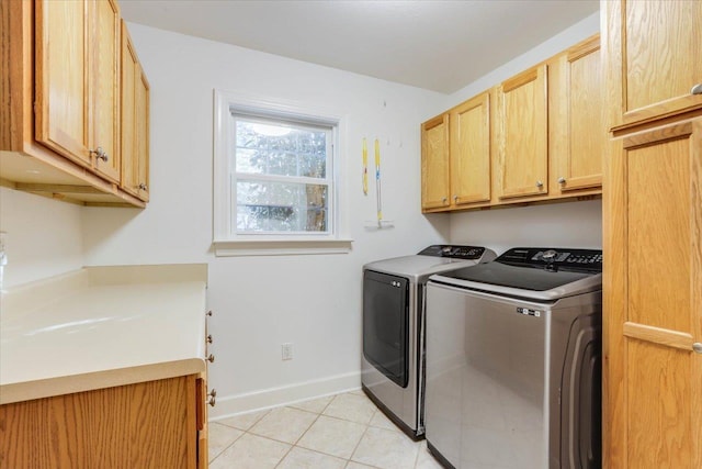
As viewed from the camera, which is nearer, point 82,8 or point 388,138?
point 82,8

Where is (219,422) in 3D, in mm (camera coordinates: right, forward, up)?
(-819, 2066, -1172)

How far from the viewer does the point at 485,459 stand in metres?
1.45

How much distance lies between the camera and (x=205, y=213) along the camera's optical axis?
2.11 m

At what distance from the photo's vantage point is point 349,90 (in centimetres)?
253

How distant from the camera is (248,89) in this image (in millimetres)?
2230

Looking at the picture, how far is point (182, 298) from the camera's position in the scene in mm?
1468

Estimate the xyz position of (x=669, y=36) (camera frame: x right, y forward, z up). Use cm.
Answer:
(106, 110, 66)

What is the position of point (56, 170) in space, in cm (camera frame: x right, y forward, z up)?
(-82, 92, 18)

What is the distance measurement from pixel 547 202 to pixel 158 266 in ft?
7.85

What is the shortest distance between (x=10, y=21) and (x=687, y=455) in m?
2.10

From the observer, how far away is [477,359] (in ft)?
4.87

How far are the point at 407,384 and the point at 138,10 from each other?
8.59 ft

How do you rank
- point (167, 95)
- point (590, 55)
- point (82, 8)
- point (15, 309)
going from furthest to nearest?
1. point (167, 95)
2. point (590, 55)
3. point (15, 309)
4. point (82, 8)

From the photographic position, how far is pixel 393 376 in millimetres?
2076

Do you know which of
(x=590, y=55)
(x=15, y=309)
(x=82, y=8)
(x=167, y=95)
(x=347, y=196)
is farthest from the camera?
(x=347, y=196)

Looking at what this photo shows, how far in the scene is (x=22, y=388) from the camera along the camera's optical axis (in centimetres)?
63

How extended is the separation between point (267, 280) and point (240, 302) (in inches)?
8.6

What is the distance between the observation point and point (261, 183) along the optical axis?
7.78 feet

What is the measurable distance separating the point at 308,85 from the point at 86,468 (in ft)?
7.67

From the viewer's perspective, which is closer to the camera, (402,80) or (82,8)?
(82,8)

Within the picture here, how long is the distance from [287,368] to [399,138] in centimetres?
195

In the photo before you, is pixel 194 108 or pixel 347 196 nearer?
pixel 194 108
